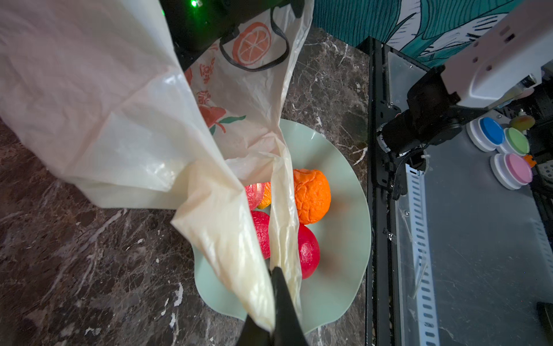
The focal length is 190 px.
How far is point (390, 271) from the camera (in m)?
0.304
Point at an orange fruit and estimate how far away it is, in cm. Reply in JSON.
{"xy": [312, 188], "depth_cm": 23.2}
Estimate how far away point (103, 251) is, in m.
0.207
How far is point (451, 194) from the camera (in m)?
0.405
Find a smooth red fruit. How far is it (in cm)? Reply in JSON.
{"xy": [308, 244], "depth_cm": 21.7}
